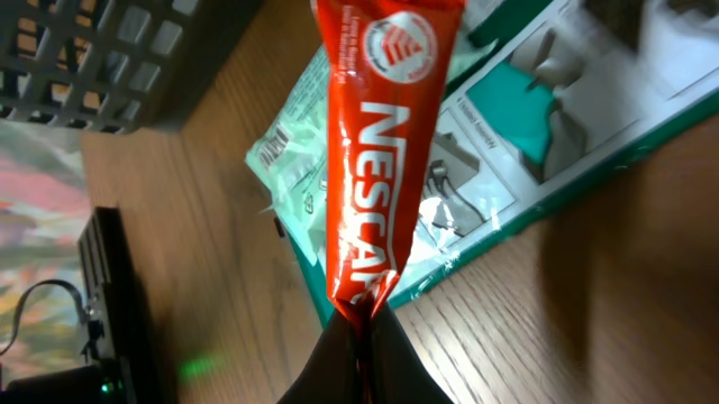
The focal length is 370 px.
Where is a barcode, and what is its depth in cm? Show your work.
Position in the image: (273, 147)
Edge pixels: (262, 162), (284, 133)
Size in pixels = √((284 - 262)² + (162 - 133)²) = 36 px
Real size ≈ 2.1 cm
Distance from the camera = focal length · real size / size in pixels = 370 · 2.1 / 36 = 21.6 cm
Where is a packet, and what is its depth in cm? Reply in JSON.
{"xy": [388, 37], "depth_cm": 6.5}
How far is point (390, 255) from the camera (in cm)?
7.7
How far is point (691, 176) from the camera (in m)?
0.119
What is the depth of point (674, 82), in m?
0.117
